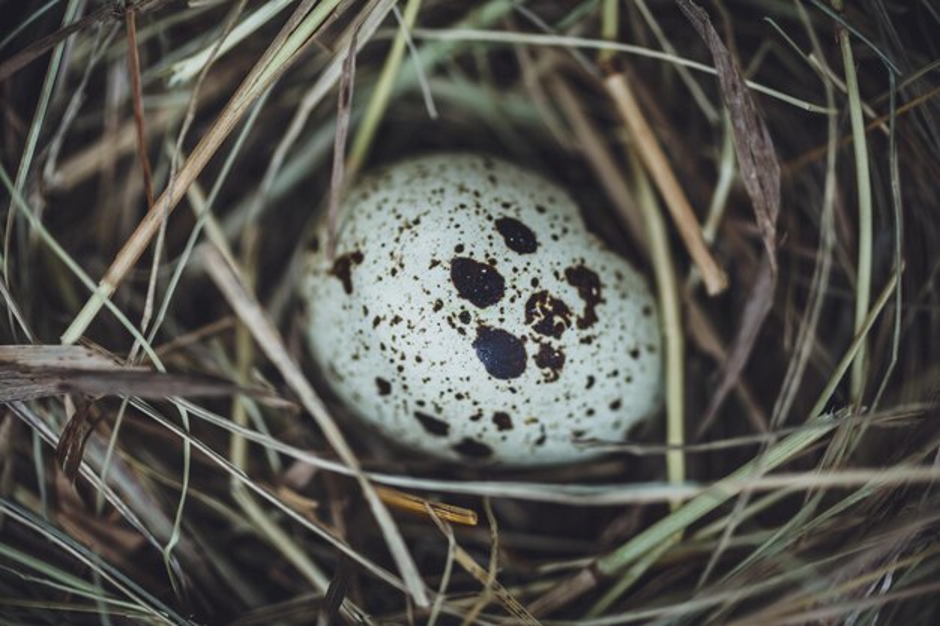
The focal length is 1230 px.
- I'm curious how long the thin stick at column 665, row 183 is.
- Probably 22 millimeters.
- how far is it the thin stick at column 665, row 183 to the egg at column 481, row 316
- It comes to 24 millimeters.
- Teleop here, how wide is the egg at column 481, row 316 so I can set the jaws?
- Roughly 25 millimeters.
